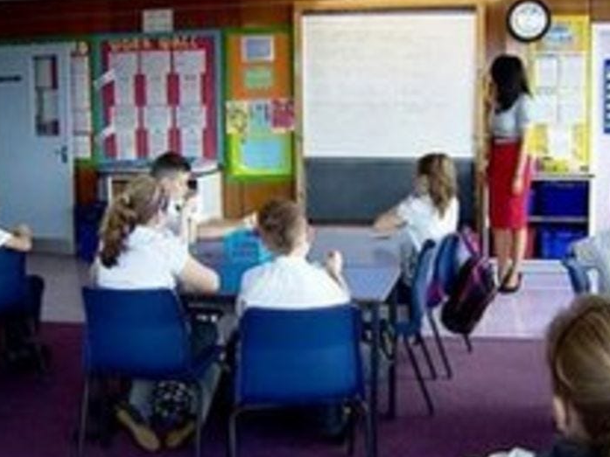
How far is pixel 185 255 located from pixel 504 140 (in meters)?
3.85

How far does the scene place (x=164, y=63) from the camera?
8416 mm

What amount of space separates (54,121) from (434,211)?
17.3 feet

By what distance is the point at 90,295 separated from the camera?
10.7 feet

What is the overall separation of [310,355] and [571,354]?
1743 mm

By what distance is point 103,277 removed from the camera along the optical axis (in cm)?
349

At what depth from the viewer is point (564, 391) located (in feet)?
4.48

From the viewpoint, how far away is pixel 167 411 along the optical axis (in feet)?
12.1

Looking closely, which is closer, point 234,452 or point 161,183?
point 234,452

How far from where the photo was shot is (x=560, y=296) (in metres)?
6.65

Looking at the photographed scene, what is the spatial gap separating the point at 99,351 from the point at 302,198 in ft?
15.8

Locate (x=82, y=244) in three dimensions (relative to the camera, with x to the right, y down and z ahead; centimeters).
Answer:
(-199, 14, 860)

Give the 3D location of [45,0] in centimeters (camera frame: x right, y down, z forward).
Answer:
(-235, -207, 870)

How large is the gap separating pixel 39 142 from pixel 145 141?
1.10 metres

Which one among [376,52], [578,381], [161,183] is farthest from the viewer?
[376,52]

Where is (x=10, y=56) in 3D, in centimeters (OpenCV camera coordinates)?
(-272, -159, 888)

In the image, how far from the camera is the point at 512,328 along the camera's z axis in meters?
5.66

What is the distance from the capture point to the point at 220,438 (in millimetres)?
3828

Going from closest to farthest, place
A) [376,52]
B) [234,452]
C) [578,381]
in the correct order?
[578,381] → [234,452] → [376,52]

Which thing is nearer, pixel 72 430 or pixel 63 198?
pixel 72 430

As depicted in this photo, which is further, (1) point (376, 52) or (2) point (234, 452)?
(1) point (376, 52)

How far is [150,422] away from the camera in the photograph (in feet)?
12.2

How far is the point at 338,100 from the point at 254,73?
811 millimetres
